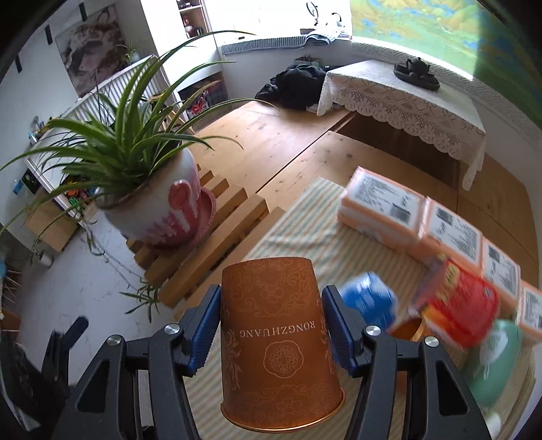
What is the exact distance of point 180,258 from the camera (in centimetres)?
32.3

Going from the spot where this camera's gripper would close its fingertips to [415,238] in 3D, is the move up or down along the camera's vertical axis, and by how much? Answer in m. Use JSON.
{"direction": "up", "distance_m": 0.031}

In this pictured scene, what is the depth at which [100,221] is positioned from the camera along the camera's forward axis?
1.598 meters

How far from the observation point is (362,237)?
0.270 m

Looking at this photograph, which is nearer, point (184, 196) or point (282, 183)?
point (184, 196)

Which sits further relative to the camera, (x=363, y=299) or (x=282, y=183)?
(x=282, y=183)

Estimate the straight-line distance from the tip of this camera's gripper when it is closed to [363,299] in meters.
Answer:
0.090

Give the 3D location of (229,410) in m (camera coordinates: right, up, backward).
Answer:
(-0.021, -0.088, -0.075)

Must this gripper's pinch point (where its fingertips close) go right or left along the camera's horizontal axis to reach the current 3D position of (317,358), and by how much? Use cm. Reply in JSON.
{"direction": "right", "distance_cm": 2.0}

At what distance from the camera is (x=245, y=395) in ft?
0.243

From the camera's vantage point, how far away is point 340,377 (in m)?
0.182

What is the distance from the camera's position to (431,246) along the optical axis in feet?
0.658

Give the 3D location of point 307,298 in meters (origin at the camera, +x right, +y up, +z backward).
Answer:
(0.018, -0.032, -0.100)

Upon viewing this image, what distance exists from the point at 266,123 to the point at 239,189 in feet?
2.828

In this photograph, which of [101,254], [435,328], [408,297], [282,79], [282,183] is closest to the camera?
[435,328]

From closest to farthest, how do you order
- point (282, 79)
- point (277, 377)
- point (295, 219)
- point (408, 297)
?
point (277, 377)
point (408, 297)
point (295, 219)
point (282, 79)

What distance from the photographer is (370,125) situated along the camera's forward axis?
1004mm

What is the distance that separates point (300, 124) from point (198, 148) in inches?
22.34

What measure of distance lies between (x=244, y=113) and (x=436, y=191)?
1176mm

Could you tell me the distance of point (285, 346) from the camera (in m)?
0.083

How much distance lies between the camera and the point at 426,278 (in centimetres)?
20.6

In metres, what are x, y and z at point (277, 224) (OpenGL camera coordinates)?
(0.009, 0.015, -0.301)

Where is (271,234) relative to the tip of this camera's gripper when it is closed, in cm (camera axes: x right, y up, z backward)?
(-0.2, 3.6, -16.4)

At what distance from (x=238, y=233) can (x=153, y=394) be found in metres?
0.308

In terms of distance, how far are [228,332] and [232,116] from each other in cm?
137.8

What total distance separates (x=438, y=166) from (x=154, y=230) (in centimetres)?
120.3

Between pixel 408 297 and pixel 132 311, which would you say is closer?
pixel 408 297
